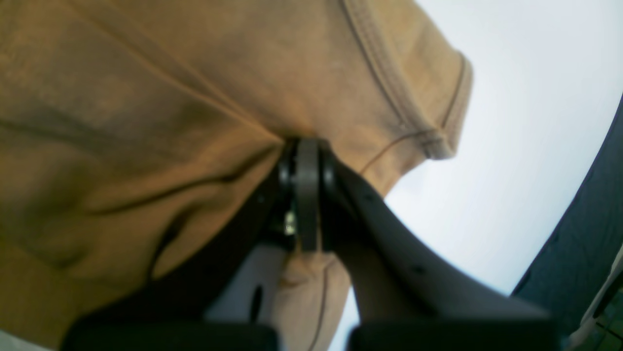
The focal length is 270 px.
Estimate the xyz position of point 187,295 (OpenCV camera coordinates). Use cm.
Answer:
(-2.4, 2.3, 5.2)

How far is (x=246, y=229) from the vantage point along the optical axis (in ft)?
0.234

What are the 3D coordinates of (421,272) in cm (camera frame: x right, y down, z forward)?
(2.4, 2.1, 5.7)

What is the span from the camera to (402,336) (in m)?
0.039

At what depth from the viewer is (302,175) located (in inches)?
3.71

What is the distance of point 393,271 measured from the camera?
5.9 cm

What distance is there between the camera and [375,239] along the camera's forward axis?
0.067m

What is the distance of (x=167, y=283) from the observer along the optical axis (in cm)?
5.4

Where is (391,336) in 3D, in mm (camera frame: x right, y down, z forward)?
(12, 24, 39)

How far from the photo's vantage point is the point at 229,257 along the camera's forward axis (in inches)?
2.45

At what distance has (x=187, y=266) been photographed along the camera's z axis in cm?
5.9

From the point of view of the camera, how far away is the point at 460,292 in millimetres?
52
